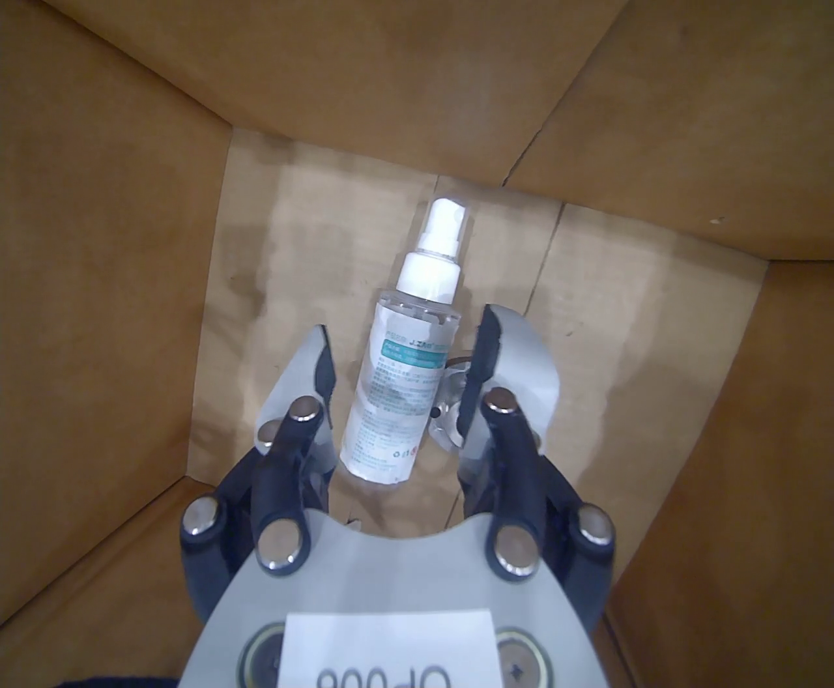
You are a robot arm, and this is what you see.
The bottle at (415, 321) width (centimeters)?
3.6 cm

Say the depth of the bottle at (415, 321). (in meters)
0.131 m

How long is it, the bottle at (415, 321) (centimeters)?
13.2 cm

